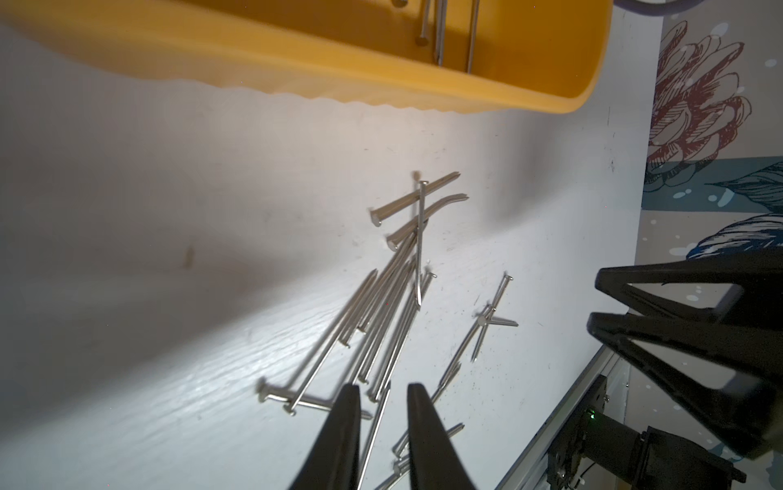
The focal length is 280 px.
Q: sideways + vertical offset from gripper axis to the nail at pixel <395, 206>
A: right: 0.5 centimeters, then up: 3.4 centimeters
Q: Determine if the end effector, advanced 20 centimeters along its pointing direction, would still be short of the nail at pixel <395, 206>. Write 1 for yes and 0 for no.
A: 0
